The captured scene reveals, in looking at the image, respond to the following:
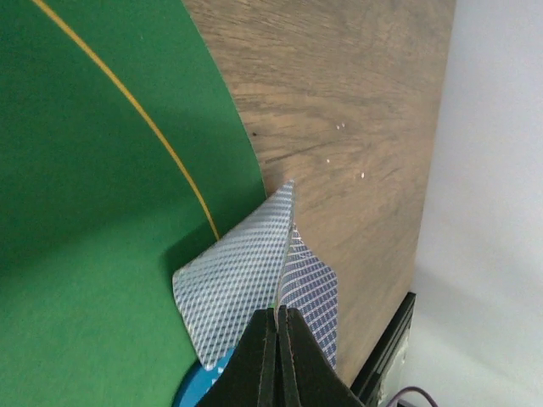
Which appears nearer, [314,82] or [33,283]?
[33,283]

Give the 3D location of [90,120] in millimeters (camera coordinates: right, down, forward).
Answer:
(-52, -24, 93)

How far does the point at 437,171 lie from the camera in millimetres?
552

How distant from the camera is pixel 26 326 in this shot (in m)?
0.090

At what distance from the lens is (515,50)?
1.490 feet

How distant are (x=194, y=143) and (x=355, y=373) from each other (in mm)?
379

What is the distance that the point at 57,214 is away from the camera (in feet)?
0.299

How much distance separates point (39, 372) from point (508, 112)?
0.586m

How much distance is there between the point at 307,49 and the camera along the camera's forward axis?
17.9 cm

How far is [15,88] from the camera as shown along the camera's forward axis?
3.08 inches

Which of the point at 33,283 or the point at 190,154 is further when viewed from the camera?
the point at 190,154

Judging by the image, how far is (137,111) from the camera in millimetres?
105

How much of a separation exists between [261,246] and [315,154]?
0.281 feet

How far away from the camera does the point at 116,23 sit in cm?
9.4

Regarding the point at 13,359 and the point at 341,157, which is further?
the point at 341,157

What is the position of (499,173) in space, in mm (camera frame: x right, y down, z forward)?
(342, -50, 501)

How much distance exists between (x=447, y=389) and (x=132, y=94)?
773 mm

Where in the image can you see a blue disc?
(200, 388)
